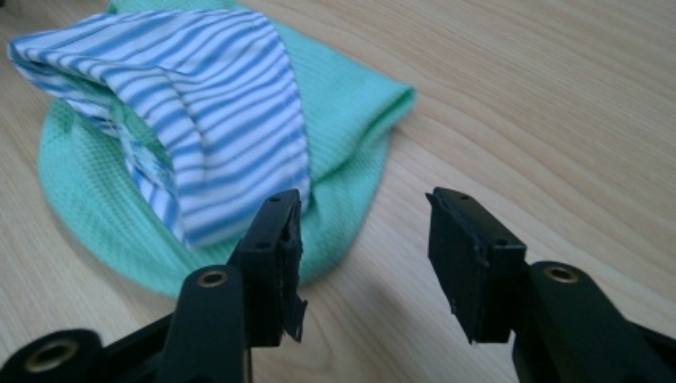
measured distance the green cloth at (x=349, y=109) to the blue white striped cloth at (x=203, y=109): 62 millimetres
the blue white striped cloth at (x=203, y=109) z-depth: 146 millimetres
